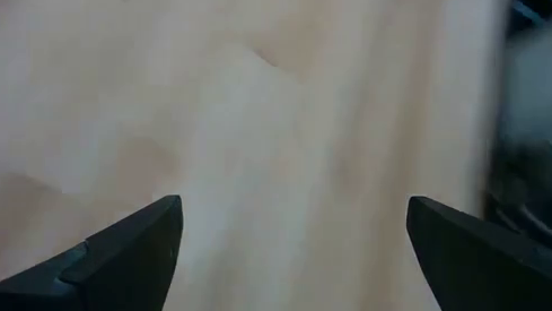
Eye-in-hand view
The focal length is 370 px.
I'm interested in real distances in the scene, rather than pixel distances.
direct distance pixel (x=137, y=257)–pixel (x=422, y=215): 2.9 inches
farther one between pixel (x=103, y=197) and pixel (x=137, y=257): pixel (x=103, y=197)
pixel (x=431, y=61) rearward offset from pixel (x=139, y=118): 4.4 inches
